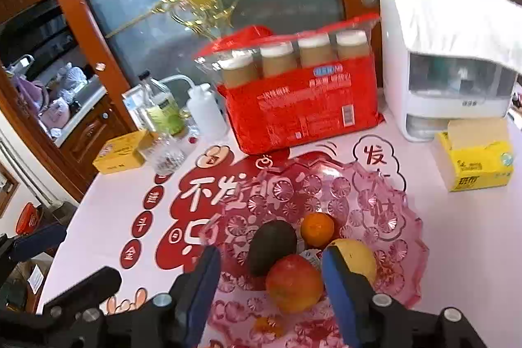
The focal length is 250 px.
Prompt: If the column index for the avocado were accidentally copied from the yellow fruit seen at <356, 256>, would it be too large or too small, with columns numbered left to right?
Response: Too large

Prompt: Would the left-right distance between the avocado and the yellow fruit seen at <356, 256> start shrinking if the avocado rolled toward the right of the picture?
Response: Yes

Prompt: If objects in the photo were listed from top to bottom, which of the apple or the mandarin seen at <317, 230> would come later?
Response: The apple

